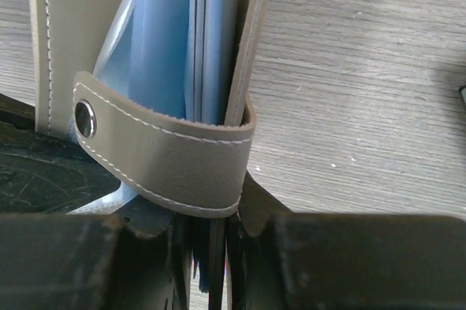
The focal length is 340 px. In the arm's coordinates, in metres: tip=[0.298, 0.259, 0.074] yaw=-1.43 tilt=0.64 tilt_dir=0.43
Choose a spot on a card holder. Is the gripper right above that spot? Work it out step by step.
Card holder: at (178, 159)
Where the gripper would land: (232, 122)
Offset right in the image ≈ 0.008 m, after correcting for the viewing angle (in raw pixels, the point is left of the landing spot)
Offset up in the image ≈ 0.026 m, after correcting for the viewing angle (in raw pixels, the point is below the landing spot)
Image right, in the arm's axes = (cos(yaw), sin(yaw)) = (cos(-1.43), sin(-1.43)) = (0.140, -0.990)
Image up, in the arm's axes = (-sin(yaw), cos(yaw)) = (0.990, 0.140)
Move = offset right × image right + offset up × image up = 0.008 × (0.140, -0.990) + 0.026 × (0.990, 0.140) = (0.027, -0.004) m
Goal = tip + move = (0.298, 0.259) + (0.027, -0.004) = (0.325, 0.255) m
Distance to move = √(0.027² + (-0.004)²) = 0.027 m
Lined up (within 0.02 m)? 0.027 ≥ 0.02, so no
